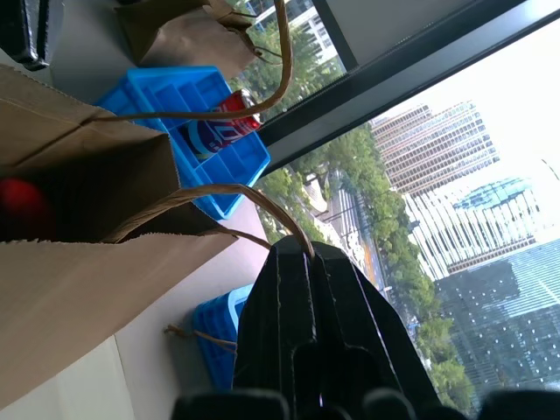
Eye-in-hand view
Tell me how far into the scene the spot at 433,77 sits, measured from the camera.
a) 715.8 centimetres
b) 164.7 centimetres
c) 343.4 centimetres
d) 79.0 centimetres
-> d
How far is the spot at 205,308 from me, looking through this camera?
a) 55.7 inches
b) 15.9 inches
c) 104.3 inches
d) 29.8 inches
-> b
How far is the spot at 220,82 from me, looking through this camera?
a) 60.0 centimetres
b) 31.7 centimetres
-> a
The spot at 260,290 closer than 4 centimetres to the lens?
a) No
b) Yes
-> a
